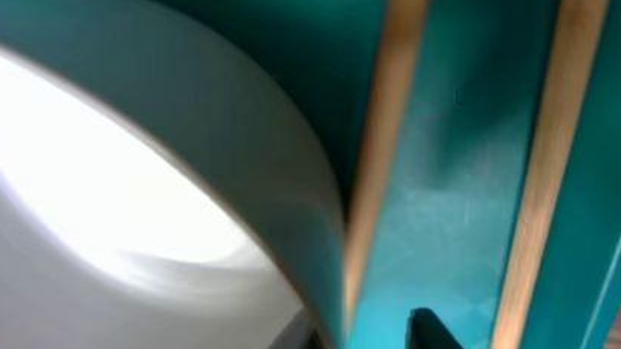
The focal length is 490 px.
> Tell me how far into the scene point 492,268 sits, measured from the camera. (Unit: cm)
11.4 cm.
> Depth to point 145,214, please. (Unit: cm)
13.3 cm.
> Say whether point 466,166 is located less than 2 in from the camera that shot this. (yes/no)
No.
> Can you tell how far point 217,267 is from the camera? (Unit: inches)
5.4 in.
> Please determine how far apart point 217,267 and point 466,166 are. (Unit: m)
0.074 m.
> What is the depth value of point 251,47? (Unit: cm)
9.9 cm.
